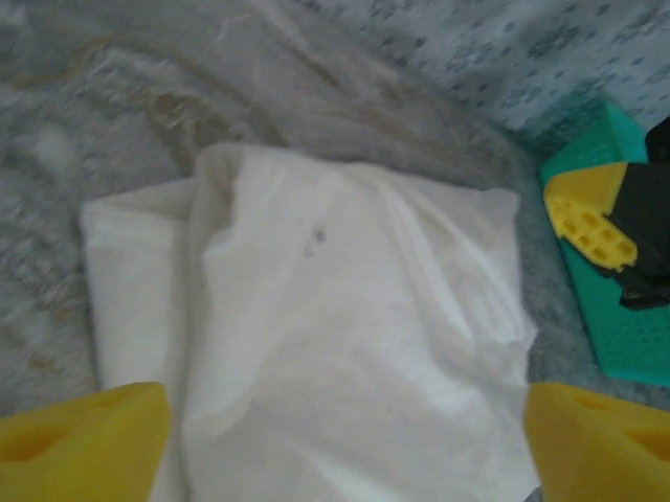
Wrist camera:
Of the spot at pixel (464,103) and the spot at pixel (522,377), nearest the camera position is the spot at pixel (522,377).
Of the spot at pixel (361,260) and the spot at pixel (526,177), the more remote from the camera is the spot at pixel (526,177).
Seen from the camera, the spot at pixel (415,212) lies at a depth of 26 centimeters.
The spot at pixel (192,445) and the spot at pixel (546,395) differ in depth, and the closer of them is the spot at pixel (546,395).
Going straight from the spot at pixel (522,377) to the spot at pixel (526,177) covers 30 centimeters.
